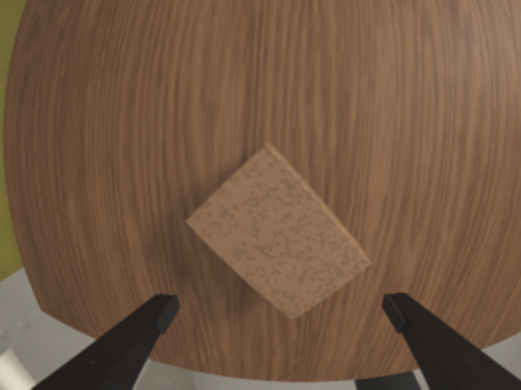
What's the distance from my viewpoint to the spot at column 130, row 195? In centimeters, please.
I'd estimate 15.7 cm.
Who's farther from the camera here, the spot at column 342, row 16 or the spot at column 22, row 226?
The spot at column 22, row 226.
Distance from camera: which is greater, the spot at column 123, row 162 or the box near column 277, row 234?
The spot at column 123, row 162 is the farther one.
Tell me the distance between the spot at column 22, row 226 and the box near column 277, row 234. In centimeters, please.
roughly 29.9 cm
Could you estimate how far the spot at column 424, row 68 is from the camera? In centimeters, please.
The depth is 11.8 cm.
